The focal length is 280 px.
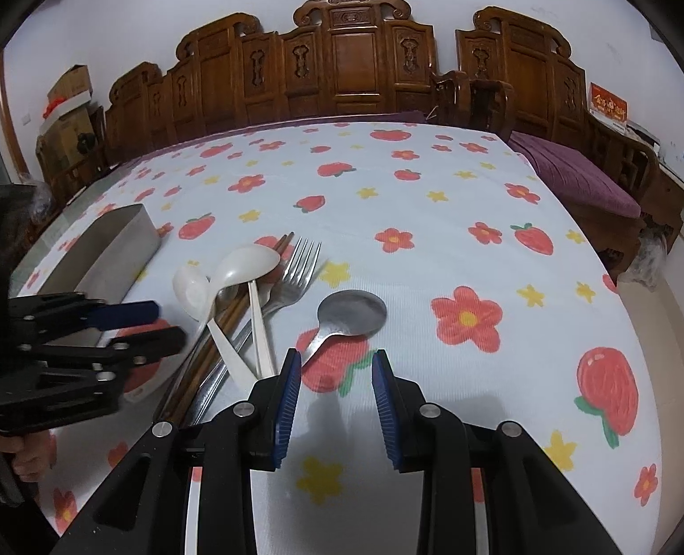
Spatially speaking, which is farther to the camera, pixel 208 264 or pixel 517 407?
pixel 208 264

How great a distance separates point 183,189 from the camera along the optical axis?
39.2 centimetres

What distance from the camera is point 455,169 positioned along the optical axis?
349mm

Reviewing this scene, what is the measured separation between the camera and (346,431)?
0.134 metres

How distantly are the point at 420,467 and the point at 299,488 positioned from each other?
0.088 m

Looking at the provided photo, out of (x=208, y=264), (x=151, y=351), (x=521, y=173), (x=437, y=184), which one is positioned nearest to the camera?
(x=151, y=351)

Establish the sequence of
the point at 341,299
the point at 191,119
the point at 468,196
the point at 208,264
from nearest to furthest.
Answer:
the point at 341,299, the point at 208,264, the point at 468,196, the point at 191,119

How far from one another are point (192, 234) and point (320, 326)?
8.48 inches

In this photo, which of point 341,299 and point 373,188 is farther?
point 373,188

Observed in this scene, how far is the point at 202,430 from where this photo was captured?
6.8 cm

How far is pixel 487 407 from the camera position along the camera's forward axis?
133 millimetres

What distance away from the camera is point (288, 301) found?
0.662 ft

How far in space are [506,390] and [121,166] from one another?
79.09 inches

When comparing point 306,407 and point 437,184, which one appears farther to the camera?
point 437,184

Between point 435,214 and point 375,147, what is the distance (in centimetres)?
22.0

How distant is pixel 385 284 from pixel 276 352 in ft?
0.310

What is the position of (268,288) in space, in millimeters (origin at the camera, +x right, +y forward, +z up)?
(-57, 208, -8)

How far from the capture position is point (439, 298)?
19.3 cm

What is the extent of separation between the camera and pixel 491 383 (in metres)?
0.143

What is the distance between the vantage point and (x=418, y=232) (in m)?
0.250

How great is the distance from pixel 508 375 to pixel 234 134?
4.223 ft

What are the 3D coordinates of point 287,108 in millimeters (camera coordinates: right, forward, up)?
(-249, 1091, 790)

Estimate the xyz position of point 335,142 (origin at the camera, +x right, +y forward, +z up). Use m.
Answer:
(-0.010, 0.455, 0.245)
